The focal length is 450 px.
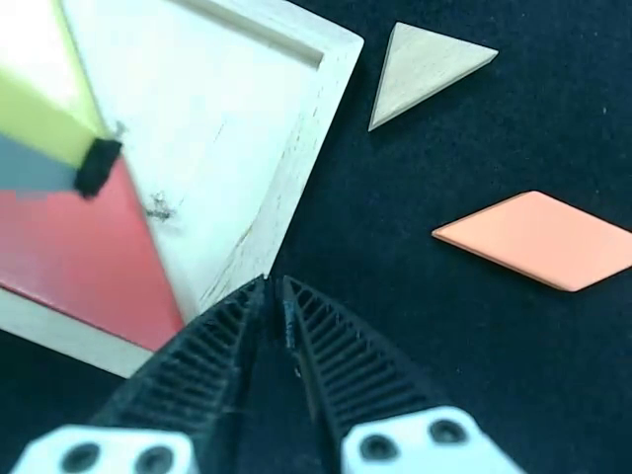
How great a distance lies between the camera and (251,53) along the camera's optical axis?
0.486ft

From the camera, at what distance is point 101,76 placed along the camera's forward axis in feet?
0.468

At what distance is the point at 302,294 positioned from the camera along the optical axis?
0.400ft

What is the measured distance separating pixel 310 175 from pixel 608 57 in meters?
0.114

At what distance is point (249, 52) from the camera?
148mm

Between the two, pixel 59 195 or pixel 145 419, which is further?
pixel 59 195

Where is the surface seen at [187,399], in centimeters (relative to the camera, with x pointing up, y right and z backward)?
(-3.2, -2.4, -8.6)

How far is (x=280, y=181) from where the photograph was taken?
14.7cm

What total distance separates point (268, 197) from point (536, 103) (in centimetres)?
9.8

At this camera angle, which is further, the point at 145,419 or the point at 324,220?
the point at 324,220

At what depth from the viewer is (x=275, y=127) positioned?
14.8cm

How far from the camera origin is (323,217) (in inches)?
5.82

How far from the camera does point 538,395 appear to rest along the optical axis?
0.151 m

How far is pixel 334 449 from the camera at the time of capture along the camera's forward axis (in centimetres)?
8.0

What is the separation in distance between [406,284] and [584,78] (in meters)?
0.096

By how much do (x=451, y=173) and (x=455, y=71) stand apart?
33 mm

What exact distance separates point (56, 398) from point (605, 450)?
7.20 inches

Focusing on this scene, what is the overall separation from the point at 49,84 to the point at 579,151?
176 mm

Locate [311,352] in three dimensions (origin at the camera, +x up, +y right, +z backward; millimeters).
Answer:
(-27, 0, -100)

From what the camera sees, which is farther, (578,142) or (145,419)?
(578,142)

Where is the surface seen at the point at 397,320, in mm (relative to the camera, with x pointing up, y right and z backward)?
(-30, 29, -149)
